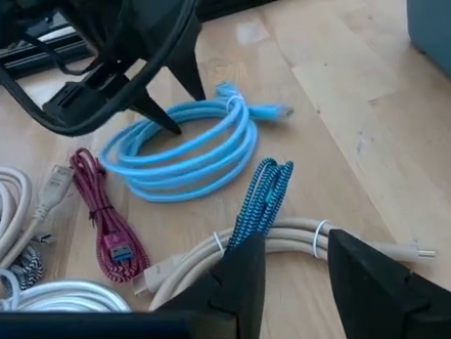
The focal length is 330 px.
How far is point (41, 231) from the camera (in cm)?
27.1
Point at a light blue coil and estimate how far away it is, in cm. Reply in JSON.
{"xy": [163, 180], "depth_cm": 27.3}
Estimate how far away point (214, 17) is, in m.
0.529
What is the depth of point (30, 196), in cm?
26.8
